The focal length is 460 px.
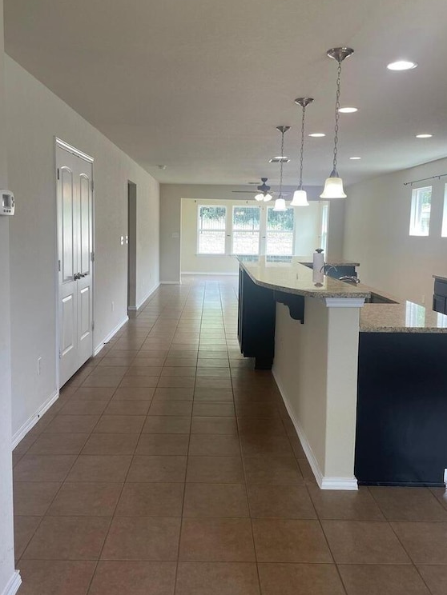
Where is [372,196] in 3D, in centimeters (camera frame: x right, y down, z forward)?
(287, -195, 888)

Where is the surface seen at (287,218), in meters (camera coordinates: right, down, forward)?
(1.77, -2.21, 12.86)

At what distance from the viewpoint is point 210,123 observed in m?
4.36

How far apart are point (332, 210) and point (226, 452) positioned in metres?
8.75

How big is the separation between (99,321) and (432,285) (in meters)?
4.56

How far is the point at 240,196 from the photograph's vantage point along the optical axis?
10.5m

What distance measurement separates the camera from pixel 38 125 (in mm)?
3140

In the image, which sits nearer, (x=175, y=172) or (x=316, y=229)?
(x=175, y=172)

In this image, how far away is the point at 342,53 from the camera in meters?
2.55

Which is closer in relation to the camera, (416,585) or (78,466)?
(416,585)

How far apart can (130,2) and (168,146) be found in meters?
3.64

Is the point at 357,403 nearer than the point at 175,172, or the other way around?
the point at 357,403

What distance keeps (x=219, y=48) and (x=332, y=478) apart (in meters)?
2.41

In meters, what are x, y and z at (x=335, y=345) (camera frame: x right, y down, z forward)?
(0.57, 0.25, 2.40)

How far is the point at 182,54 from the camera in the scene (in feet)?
8.53

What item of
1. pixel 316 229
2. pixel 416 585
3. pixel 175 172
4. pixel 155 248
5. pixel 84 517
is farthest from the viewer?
pixel 316 229

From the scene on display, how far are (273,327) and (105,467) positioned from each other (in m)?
2.25

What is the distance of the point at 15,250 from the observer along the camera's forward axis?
281cm

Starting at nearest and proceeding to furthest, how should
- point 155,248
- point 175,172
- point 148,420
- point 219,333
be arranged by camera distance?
1. point 148,420
2. point 219,333
3. point 175,172
4. point 155,248

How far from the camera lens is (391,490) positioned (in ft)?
8.19

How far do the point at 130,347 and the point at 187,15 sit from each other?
3770 millimetres

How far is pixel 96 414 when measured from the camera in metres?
3.39

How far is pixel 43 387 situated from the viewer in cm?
337
